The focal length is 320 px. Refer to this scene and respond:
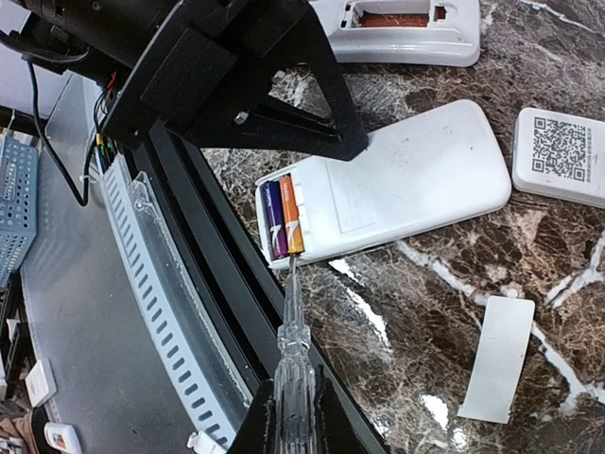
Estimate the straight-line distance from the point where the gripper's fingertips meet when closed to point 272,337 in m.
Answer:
0.092

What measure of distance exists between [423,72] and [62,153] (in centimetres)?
49.5

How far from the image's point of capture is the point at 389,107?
165 millimetres

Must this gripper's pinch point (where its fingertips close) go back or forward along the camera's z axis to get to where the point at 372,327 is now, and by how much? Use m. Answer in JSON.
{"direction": "forward", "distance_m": 0.062}

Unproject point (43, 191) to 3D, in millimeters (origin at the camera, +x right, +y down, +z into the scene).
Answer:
(-428, -61, 437)

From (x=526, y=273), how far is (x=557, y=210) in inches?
1.33

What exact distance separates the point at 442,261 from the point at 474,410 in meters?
0.076

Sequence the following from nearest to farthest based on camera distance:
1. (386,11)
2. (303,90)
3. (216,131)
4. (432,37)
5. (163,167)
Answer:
(216,131) < (432,37) < (386,11) < (303,90) < (163,167)

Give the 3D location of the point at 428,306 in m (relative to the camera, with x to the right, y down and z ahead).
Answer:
(0.065, 0.038, 0.143)

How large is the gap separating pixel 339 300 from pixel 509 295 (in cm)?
8.7

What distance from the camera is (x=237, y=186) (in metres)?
0.211

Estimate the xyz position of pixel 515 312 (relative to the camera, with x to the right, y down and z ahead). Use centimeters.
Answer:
(10.0, 3.8, 11.9)

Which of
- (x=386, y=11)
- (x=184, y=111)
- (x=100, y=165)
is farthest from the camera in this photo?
(x=100, y=165)

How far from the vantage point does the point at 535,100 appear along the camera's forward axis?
0.124 m

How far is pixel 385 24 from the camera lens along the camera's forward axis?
16.2 cm

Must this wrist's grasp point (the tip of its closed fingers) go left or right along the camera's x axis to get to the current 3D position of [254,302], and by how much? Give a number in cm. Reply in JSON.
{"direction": "left", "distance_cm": 2.4}

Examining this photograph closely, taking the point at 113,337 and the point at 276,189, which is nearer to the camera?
the point at 276,189

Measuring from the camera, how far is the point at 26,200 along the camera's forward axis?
0.427m

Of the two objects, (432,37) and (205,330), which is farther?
(205,330)

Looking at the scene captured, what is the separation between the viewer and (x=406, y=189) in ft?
0.453

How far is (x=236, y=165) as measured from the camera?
0.703ft

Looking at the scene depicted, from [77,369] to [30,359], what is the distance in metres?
0.283

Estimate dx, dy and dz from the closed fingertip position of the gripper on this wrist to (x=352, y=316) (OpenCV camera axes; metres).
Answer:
(0.030, -0.006, 0.069)

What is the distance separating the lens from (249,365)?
7.49 inches

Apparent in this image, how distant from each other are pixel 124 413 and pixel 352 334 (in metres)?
0.251

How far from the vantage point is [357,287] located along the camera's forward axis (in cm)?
16.3

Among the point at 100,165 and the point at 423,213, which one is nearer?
the point at 423,213
